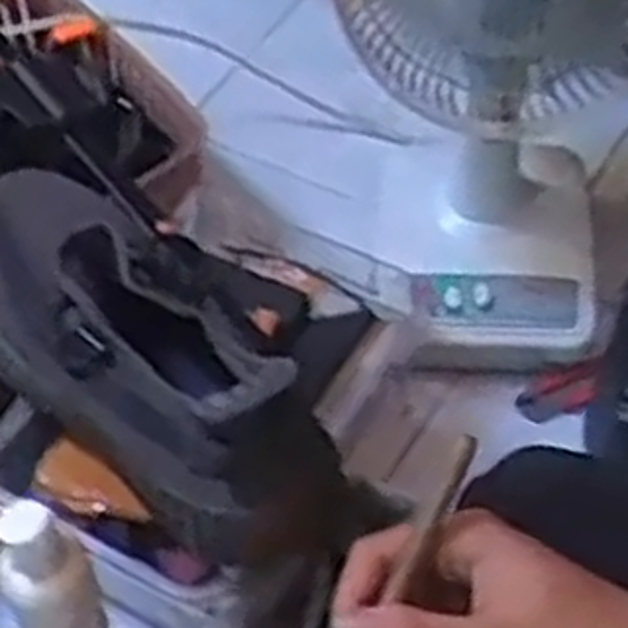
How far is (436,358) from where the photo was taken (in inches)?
33.37

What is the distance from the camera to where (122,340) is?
2.181ft

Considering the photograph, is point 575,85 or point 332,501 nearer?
point 332,501

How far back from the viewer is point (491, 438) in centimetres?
83.7

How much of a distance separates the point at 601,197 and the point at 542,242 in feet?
0.407

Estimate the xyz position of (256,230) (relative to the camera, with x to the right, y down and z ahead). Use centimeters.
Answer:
(-3.8, -5.3, 83.7)

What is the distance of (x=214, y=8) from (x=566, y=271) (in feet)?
1.378

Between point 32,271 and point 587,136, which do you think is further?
point 587,136

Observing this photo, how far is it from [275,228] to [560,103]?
0.189m

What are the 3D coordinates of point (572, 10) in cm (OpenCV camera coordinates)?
(14.5, -17.1, 76.2)

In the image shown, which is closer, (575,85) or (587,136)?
(575,85)

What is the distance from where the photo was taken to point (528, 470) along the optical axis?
66.3cm

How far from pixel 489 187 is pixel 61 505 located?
0.361 metres

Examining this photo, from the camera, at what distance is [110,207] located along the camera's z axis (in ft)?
2.584

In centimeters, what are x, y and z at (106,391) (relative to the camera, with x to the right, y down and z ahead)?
(-10.9, 4.1, 67.5)

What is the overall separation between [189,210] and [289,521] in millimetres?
258

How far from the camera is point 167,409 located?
64.7cm

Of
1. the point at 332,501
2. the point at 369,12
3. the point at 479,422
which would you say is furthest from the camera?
the point at 479,422

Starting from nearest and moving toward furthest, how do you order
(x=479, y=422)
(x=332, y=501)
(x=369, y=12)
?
1. (x=332, y=501)
2. (x=369, y=12)
3. (x=479, y=422)

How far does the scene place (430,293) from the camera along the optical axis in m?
0.851

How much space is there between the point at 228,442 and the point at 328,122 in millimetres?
444

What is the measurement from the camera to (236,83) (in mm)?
988

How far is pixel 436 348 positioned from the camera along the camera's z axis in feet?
2.758
